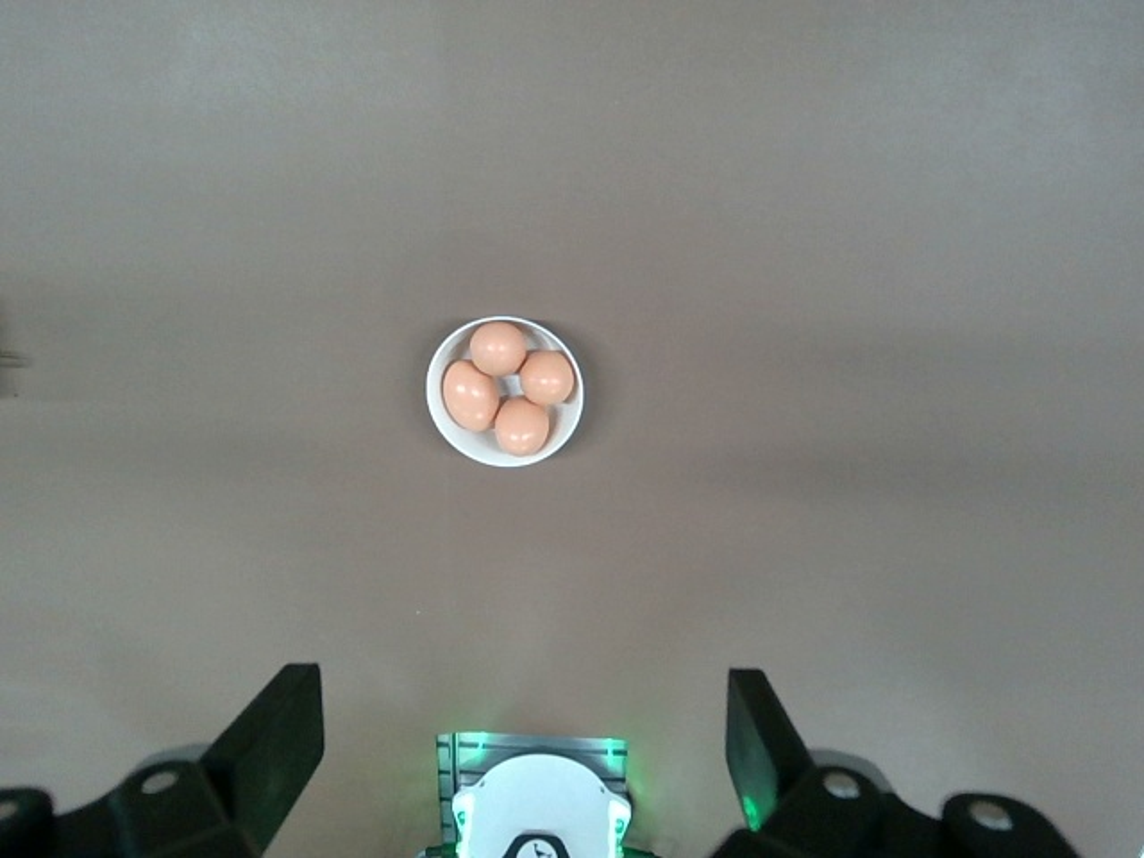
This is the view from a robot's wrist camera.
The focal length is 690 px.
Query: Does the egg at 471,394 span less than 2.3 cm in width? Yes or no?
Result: No
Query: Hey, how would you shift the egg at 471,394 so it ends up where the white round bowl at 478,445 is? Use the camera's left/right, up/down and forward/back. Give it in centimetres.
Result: right 0.2, down 4.0 and forward 2.3
